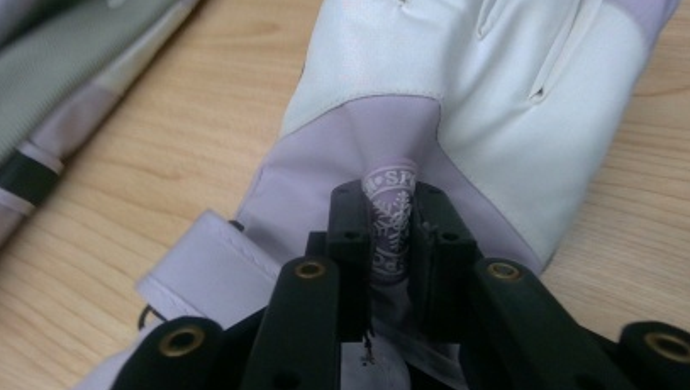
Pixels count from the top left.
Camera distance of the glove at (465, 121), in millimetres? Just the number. 97
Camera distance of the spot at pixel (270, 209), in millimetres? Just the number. 114
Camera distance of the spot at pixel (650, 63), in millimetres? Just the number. 147
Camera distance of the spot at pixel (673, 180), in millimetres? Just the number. 125
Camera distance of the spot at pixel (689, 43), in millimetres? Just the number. 149
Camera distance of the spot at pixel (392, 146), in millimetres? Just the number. 93
